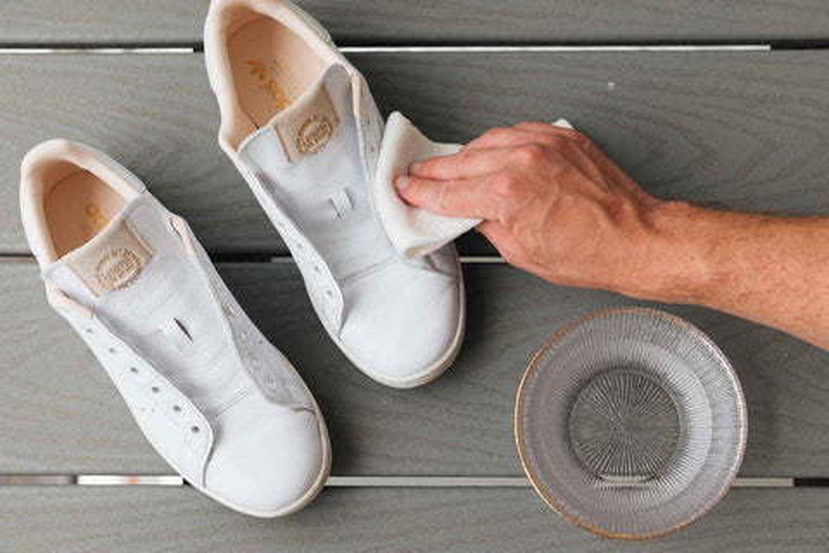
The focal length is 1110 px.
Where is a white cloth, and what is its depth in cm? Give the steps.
Location: (403, 215)
Endpoints: (399, 113), (422, 256)
Size in pixels = sqrt((422 - 399)^2 + (256 - 113)^2) = 145 px
Physical size ≈ 9.0 cm
Depth = focal length * physical size / size in pixels = 1110 * 9.0 / 145 = 68.9 cm
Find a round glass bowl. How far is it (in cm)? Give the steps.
Location: (631, 424)
Endpoints: (532, 362), (729, 486)
Size in pixels = sqrt((729 - 532)^2 + (486 - 362)^2) = 233 px
Physical size ≈ 14.9 cm
Depth = focal length * physical size / size in pixels = 1110 * 14.9 / 233 = 71.0 cm
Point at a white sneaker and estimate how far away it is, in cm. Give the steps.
Location: (170, 334)
Endpoints: (31, 151), (301, 507)
Size in pixels = sqrt((301 - 31)^2 + (507 - 151)^2) = 447 px
Physical size ≈ 28.4 cm
Depth = focal length * physical size / size in pixels = 1110 * 28.4 / 447 = 70.5 cm
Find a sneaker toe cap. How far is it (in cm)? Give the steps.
Location: (405, 325)
Endpoints: (361, 367), (456, 279)
Size in pixels = sqrt((456 - 361)^2 + (367 - 279)^2) = 129 px
Physical size ≈ 8.3 cm
Depth = focal length * physical size / size in pixels = 1110 * 8.3 / 129 = 71.4 cm
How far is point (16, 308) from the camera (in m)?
0.75
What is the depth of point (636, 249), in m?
0.66
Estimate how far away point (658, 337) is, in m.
0.71
